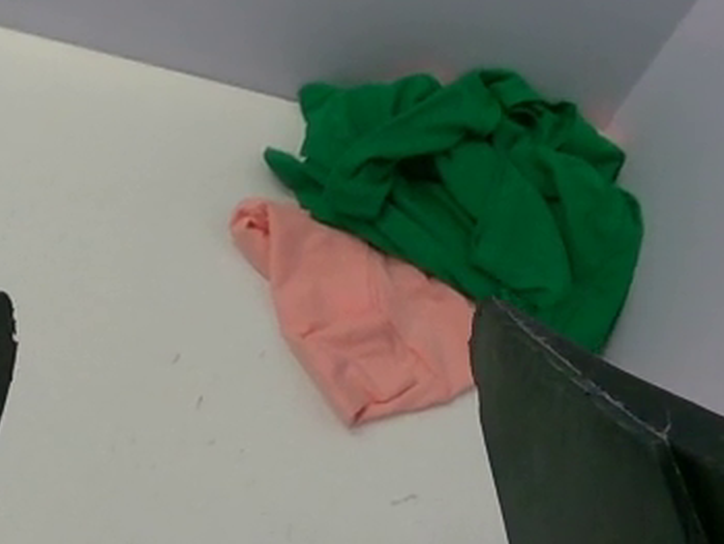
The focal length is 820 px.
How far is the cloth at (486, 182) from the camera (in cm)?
69.9
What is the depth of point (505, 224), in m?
0.647
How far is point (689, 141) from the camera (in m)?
0.612
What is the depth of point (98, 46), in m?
0.757
